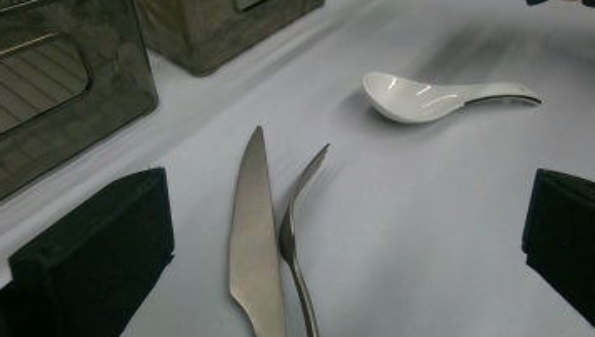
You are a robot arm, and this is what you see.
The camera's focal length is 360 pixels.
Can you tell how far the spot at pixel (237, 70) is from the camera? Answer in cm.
Approx. 24.5 cm
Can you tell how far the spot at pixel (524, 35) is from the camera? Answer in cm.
Approx. 30.1 cm
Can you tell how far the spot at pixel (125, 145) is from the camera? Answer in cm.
Approx. 19.8 cm
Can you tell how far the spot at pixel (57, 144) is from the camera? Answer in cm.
Approx. 17.8 cm
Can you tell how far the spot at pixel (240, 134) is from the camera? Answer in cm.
Approx. 20.8 cm
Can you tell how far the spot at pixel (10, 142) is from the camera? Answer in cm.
Approx. 15.9 cm
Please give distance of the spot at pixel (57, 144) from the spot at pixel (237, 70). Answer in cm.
Approx. 11.4 cm
